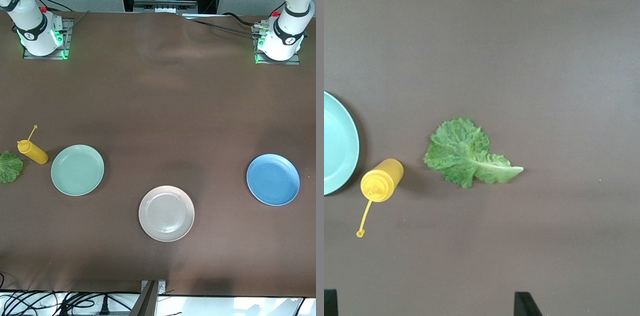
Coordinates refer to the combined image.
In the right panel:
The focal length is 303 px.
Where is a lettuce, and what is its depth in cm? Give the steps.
Position in the image: (465, 154)
Opposite edges: (437, 130), (492, 183)
Size in pixels = sqrt((492 - 437)**2 + (183 - 130)**2) = 76 px
Real size ~ 13.9 cm
Depth = focal length * real size / size in pixels = 303 * 13.9 / 76 = 55.4 cm
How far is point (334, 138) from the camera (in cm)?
55.3
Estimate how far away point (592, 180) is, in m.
0.57
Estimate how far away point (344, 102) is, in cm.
54.4
